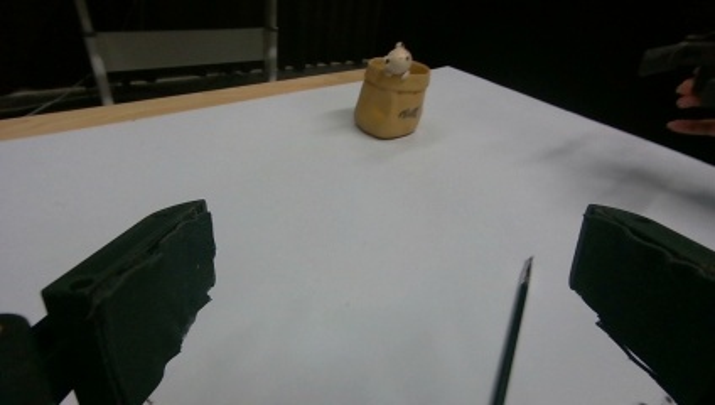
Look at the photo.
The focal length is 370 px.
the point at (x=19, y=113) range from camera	150.5 cm
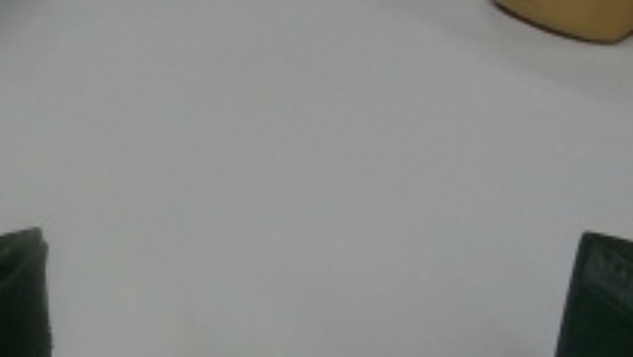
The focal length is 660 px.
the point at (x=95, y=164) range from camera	27.0 cm
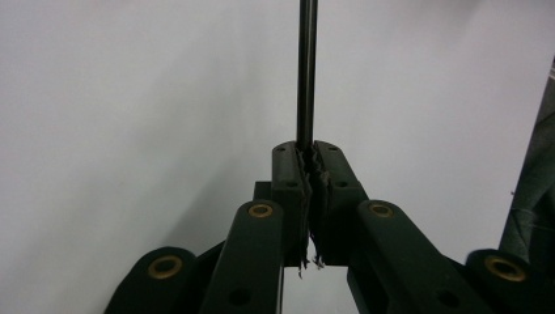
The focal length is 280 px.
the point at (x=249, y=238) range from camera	6.1 cm
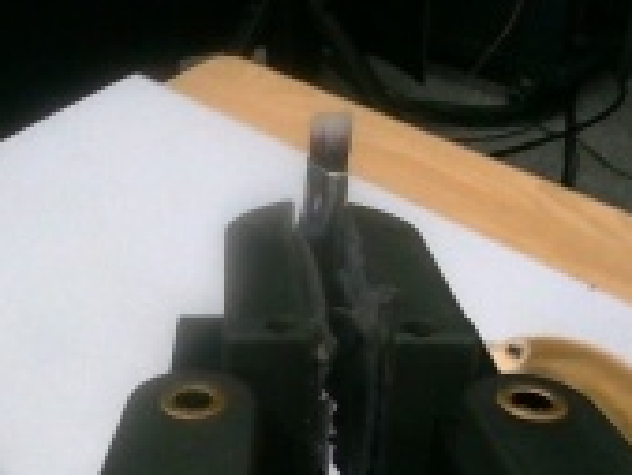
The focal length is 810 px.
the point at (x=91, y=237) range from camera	49.5 cm
